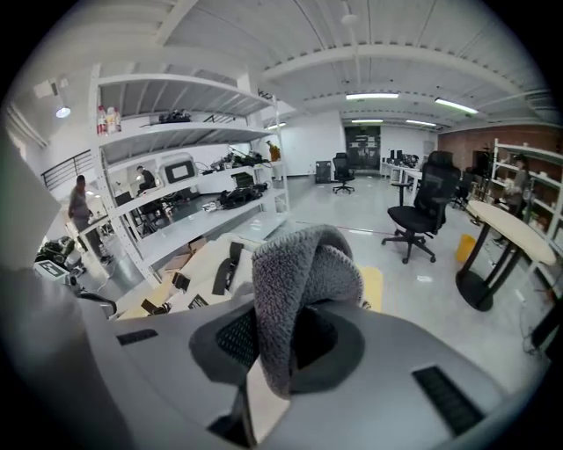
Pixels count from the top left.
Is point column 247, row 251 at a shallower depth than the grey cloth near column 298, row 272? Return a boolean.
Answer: false
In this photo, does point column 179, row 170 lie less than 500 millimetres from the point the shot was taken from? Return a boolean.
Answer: false
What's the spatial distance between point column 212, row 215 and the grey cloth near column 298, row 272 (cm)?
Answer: Approximately 135.9 centimetres.
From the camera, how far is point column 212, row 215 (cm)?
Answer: Somewhere near 123.0 centimetres.
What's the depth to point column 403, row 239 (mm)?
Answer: Approximately 1251 millimetres.
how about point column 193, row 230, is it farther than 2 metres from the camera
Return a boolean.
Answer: false
